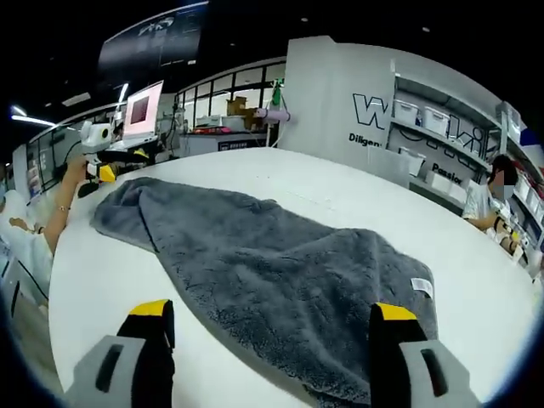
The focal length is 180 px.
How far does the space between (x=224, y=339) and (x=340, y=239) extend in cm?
20.9

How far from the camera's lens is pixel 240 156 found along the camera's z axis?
804 millimetres

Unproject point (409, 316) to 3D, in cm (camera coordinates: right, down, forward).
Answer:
(7.4, 5.4, 6.5)

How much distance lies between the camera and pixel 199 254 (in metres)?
0.21

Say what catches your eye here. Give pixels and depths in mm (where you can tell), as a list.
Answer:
- counter (110, 280)
- small white label (422, 286)
- towel (280, 280): 183 mm

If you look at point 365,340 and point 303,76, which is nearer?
point 365,340

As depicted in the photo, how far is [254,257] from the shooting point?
0.677 feet

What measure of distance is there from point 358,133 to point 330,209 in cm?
226.5

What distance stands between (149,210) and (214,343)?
0.27 meters

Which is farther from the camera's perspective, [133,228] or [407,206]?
[407,206]

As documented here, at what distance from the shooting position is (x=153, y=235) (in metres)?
0.23

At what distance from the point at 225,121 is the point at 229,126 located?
140 mm

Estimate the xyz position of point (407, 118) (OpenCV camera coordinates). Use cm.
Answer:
(142.6, -104.9, 126.5)

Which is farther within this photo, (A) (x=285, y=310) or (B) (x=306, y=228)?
(B) (x=306, y=228)

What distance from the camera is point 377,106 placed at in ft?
5.67

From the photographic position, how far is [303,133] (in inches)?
100.54

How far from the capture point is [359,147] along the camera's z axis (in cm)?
211.6

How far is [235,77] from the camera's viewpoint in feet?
11.01
